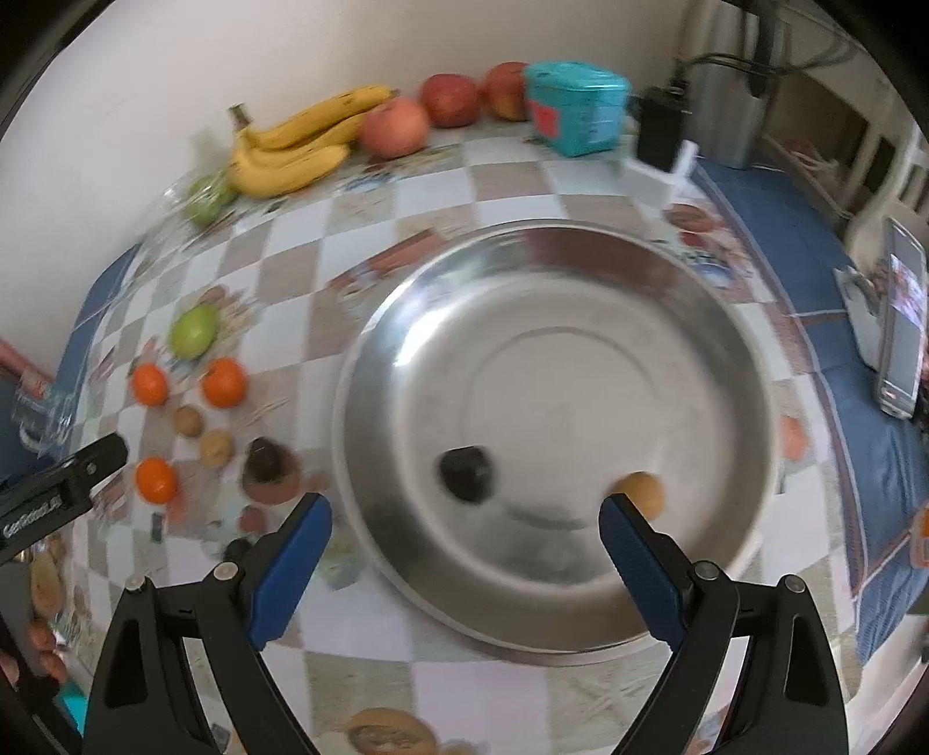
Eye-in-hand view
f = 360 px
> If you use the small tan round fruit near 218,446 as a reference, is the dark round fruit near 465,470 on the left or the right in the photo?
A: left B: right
B
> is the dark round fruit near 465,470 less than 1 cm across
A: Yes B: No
B
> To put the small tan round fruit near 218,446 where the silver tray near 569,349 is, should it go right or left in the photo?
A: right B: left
A
